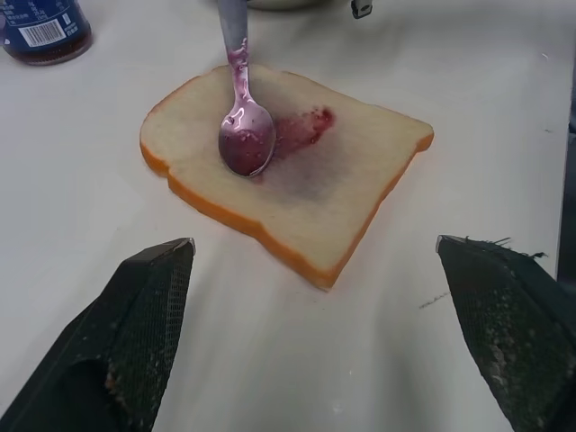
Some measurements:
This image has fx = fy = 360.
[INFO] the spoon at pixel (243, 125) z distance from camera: 17.0 cm
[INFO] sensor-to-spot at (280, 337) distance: 13.5 cm
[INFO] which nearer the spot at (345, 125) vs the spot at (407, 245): the spot at (407, 245)
